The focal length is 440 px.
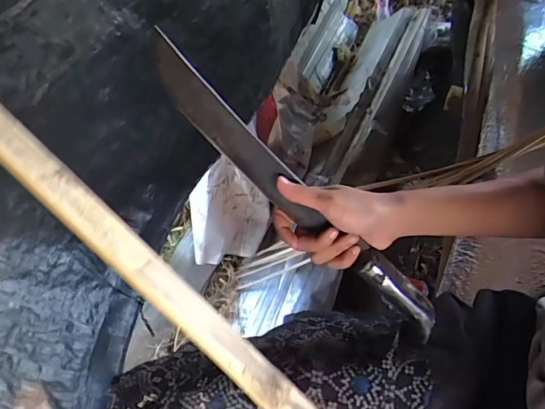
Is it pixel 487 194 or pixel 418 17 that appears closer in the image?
pixel 487 194

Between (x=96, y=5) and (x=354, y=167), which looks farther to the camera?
(x=354, y=167)

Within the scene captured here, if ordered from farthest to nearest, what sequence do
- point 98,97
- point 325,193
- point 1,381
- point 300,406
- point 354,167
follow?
1. point 354,167
2. point 98,97
3. point 1,381
4. point 325,193
5. point 300,406

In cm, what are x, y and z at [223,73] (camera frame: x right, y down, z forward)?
(-9.4, -25.3, 85.0)

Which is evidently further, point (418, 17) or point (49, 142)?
point (418, 17)

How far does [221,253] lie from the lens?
1.27 meters

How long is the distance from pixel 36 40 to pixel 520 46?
2.990 ft

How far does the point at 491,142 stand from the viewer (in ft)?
2.63

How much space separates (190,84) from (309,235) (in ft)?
0.59

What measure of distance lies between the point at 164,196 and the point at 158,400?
50.0cm

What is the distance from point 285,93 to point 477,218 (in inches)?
43.78

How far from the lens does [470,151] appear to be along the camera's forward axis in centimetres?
86.5

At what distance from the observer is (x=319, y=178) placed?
132.2 cm

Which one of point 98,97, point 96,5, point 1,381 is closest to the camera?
point 1,381

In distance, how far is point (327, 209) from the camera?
39.7 cm

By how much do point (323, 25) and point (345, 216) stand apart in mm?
1469

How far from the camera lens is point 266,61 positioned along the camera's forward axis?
94.1cm

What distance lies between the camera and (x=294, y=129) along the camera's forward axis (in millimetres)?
1525

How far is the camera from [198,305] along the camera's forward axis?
329 mm

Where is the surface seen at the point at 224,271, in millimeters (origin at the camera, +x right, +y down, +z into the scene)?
(-142, 199, 1313)

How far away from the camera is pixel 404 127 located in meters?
1.48

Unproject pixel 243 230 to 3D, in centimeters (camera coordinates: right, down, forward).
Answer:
(-8.3, 7.5, 127.9)

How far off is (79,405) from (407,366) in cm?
40.5
